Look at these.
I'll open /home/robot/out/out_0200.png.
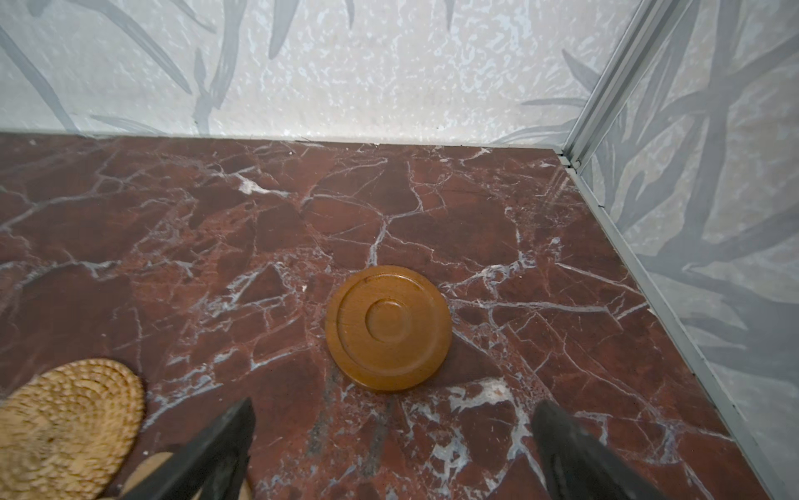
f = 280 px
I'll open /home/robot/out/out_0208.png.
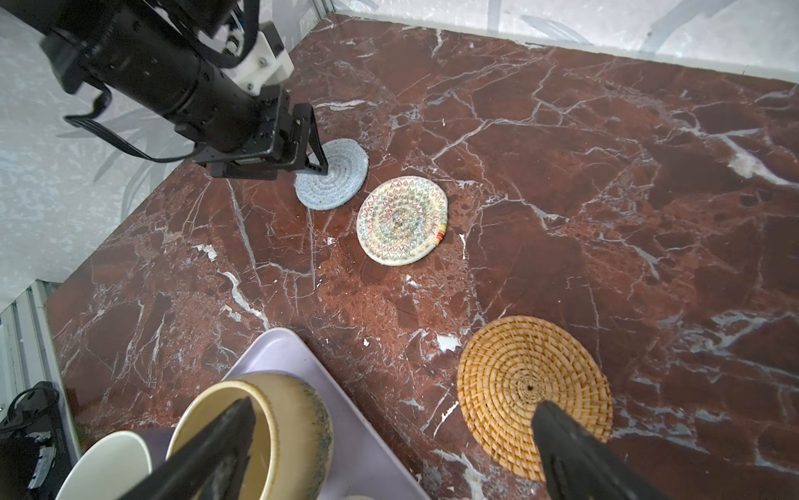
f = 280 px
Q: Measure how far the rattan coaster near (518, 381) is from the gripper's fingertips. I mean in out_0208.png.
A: About 171 mm.
